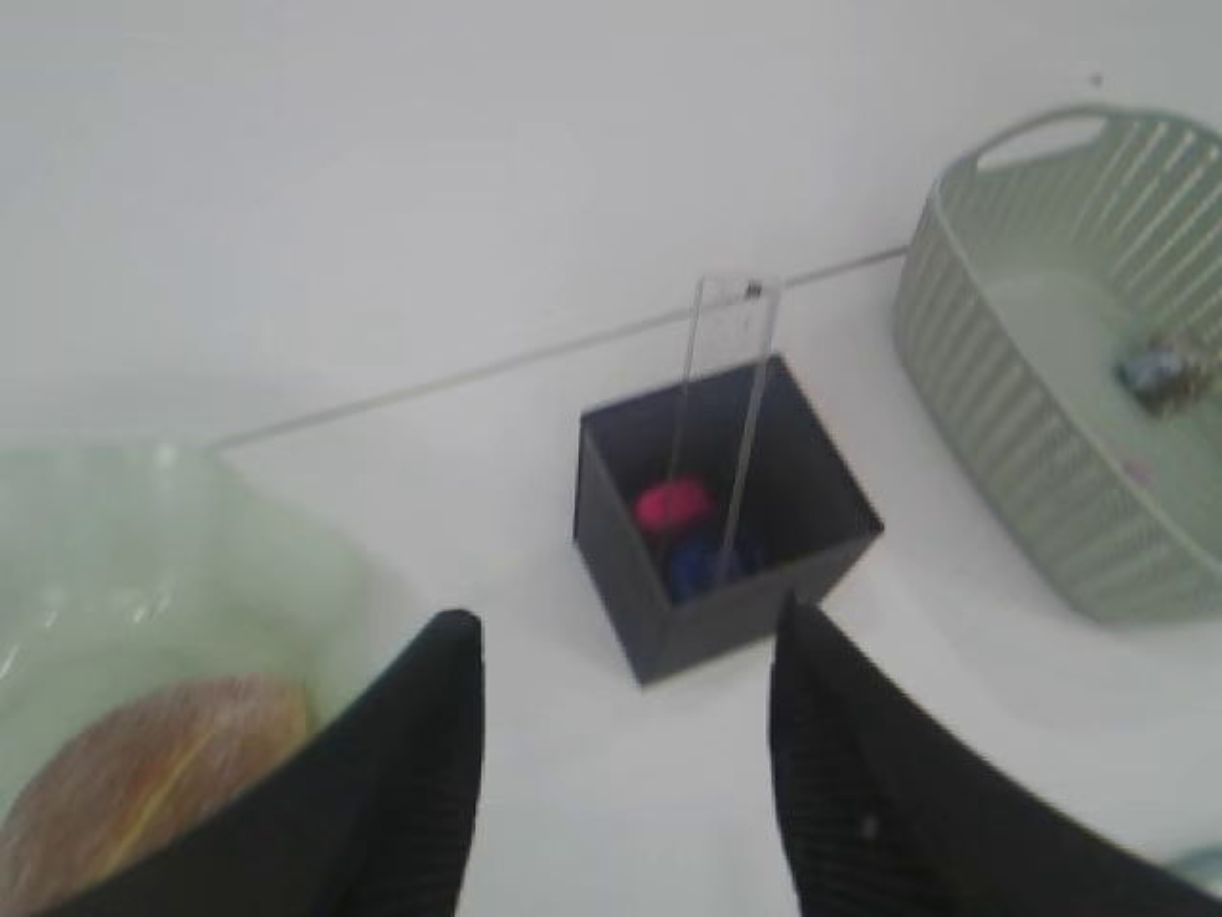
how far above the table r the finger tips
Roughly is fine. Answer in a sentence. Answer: The tips are 238 mm up.
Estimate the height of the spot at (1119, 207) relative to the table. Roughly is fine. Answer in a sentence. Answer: Its height is 40 mm.
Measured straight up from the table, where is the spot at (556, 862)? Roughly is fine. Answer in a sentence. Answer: Its height is 0 mm.
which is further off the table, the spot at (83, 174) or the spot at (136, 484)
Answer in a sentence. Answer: The spot at (136, 484) is higher.
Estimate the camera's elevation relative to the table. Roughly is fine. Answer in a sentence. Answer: The camera is at 358 mm.
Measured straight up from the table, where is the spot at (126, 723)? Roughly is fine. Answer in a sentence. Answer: It's 54 mm up.
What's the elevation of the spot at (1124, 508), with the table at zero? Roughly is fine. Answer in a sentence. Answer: It's 80 mm up.
